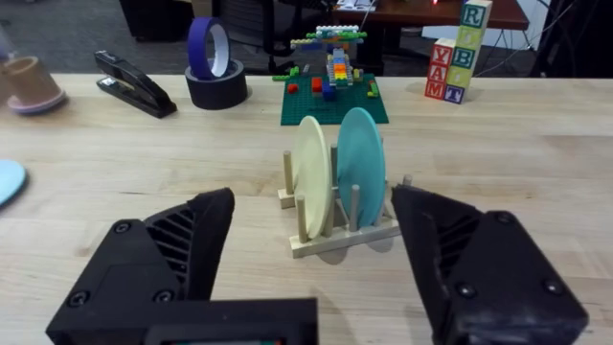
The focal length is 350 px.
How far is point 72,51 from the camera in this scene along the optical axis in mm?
3093

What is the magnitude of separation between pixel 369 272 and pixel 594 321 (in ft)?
0.60

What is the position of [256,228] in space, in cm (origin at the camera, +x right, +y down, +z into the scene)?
(-5.7, 6.4, 36.8)

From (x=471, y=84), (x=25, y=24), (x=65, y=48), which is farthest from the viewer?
(x=25, y=24)

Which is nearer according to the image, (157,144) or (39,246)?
(39,246)

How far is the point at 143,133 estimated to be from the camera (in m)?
0.51

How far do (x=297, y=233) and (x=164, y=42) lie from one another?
3349mm

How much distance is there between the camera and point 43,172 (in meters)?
0.45

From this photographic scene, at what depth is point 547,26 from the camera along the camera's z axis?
2205mm

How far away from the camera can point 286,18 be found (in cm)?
189.1

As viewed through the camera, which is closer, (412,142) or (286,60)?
(412,142)

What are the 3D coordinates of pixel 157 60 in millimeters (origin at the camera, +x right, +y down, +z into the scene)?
(-1264, -882, 2891)

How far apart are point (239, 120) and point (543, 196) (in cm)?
40.9

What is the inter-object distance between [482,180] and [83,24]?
437.2 centimetres

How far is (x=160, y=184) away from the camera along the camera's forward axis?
42.5 centimetres

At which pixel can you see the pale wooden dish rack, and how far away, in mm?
(341,230), 345 mm

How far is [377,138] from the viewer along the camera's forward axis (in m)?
0.29

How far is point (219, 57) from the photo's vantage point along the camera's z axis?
57.8 cm
